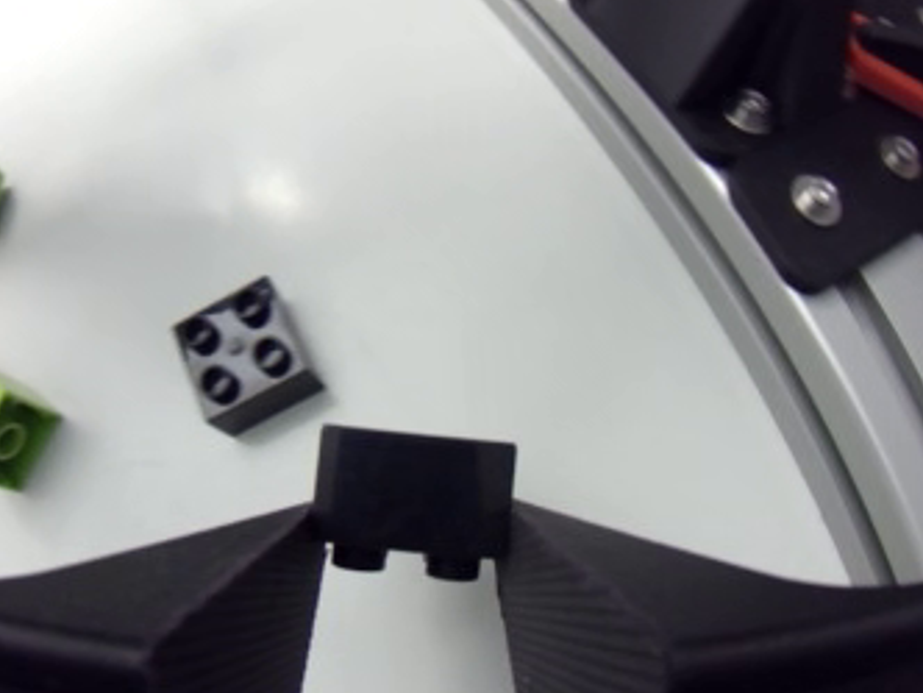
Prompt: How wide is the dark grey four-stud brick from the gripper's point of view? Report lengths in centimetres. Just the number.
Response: 3.2

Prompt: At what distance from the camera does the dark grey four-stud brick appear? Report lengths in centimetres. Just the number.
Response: 16.4

